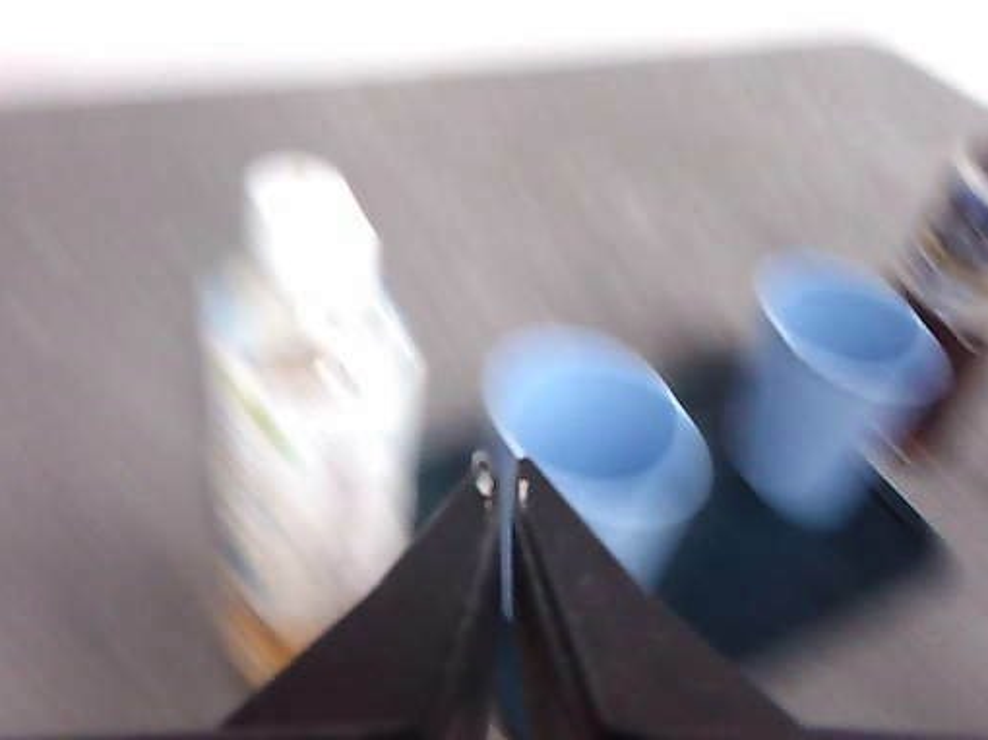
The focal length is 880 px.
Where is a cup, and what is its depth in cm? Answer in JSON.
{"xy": [843, 363], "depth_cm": 43.6}
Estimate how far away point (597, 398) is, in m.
0.40
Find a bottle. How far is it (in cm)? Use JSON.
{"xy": [312, 363], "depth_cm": 26.8}
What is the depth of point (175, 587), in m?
0.40
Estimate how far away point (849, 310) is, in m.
0.47
